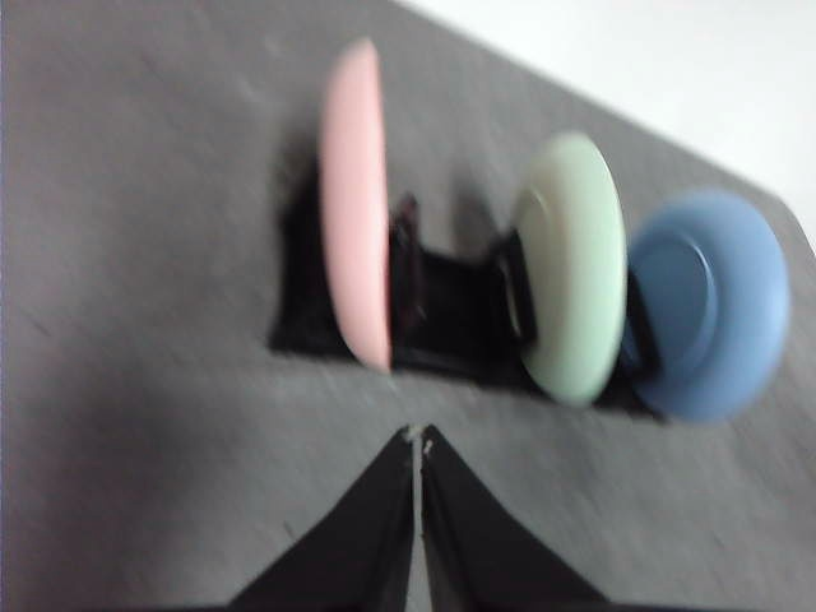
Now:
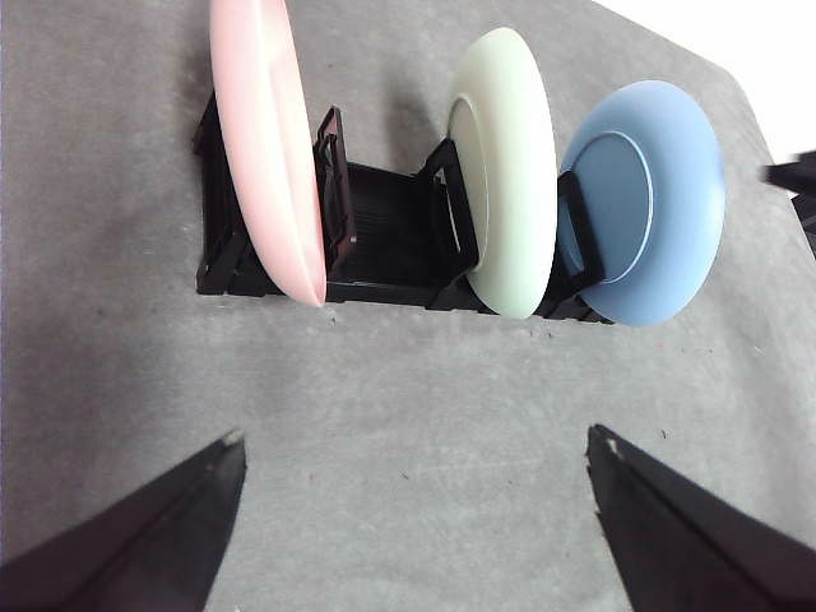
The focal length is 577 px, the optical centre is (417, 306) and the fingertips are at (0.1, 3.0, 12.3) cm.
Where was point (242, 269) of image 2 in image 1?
[313, 332]
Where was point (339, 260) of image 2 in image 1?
[405, 330]
